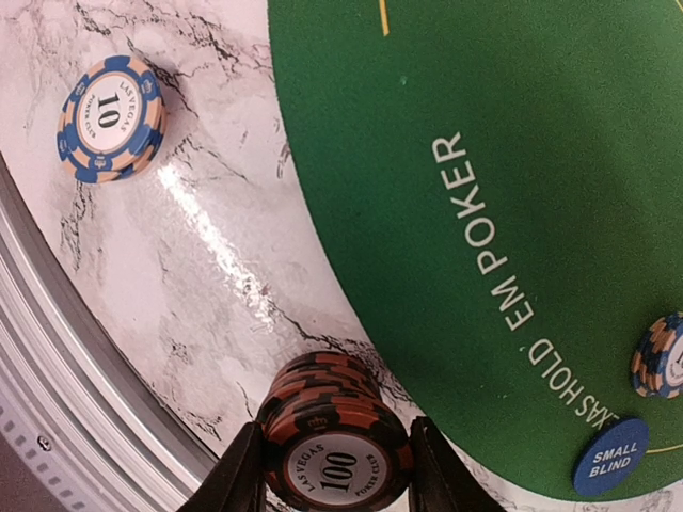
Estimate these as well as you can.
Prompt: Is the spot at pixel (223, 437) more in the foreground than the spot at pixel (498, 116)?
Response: no

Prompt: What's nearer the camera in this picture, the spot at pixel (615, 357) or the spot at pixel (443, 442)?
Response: the spot at pixel (443, 442)

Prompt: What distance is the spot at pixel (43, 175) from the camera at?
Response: 116 millimetres

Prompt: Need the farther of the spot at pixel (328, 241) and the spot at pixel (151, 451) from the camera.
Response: the spot at pixel (151, 451)

